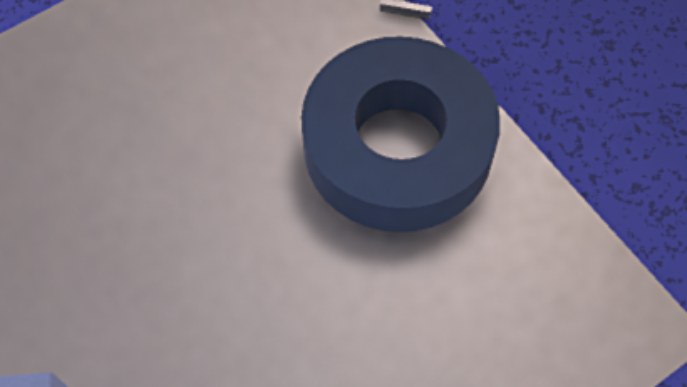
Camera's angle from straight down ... 28 degrees
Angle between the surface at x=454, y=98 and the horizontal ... 0 degrees
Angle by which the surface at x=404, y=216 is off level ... 90 degrees
